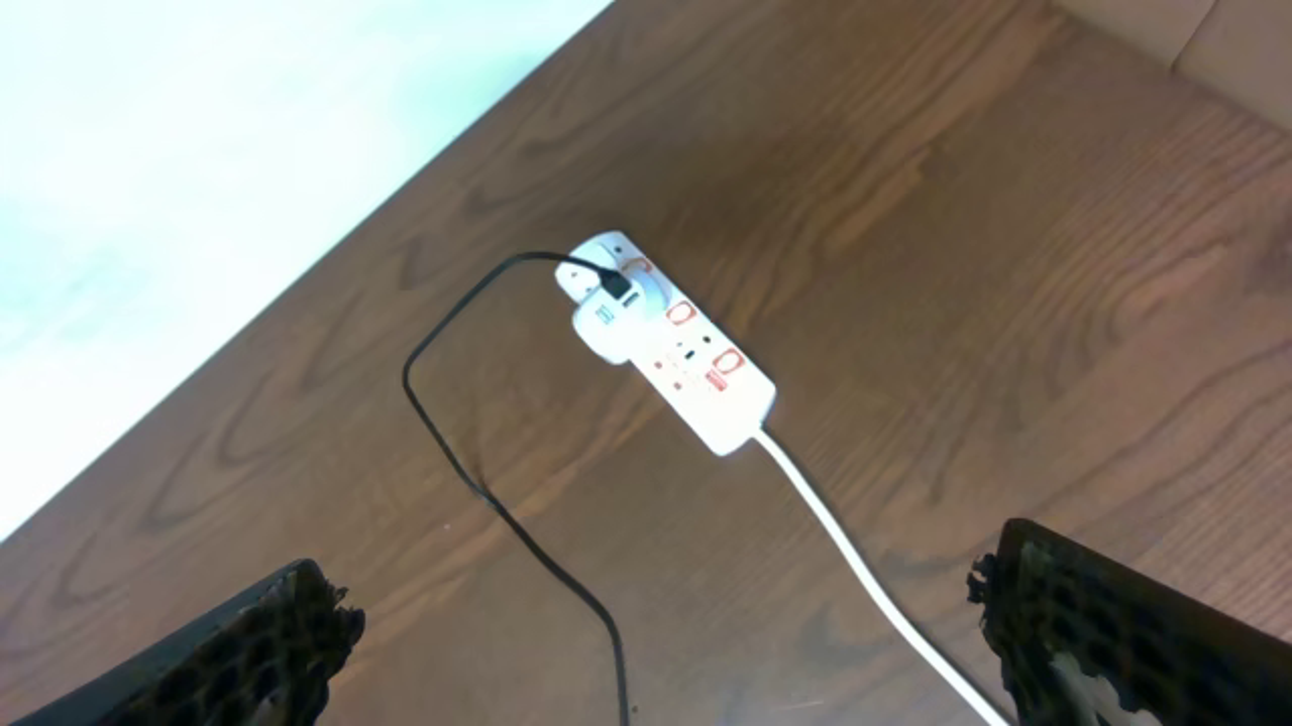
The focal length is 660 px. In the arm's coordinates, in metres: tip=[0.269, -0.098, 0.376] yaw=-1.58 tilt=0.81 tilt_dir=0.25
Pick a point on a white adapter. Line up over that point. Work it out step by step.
White adapter: at (649, 329)
Where the gripper would land: (790, 600)
Error right in the picture: about -0.088 m
Error up in the picture: about 0.190 m
Picture right, in the arm's axes = (cos(yaw), sin(yaw)) = (cos(-1.58), sin(-1.58)) = (-0.009, -1.000)
Picture up, in the arm's axes = (-sin(yaw), cos(yaw)) = (1.000, -0.009)
Move = error right * picture right + error up * picture up = -0.088 * (-0.009, -1.000) + 0.190 * (1.000, -0.009) = (0.191, 0.086) m
Goal = tip + move = (0.269, -0.098) + (0.191, 0.086) = (0.460, -0.012) m
Length of the move = sqrt(0.191^2 + 0.086^2) = 0.209 m
Lined up before the move (within 0.02 m)? 0.209 >= 0.02, so no
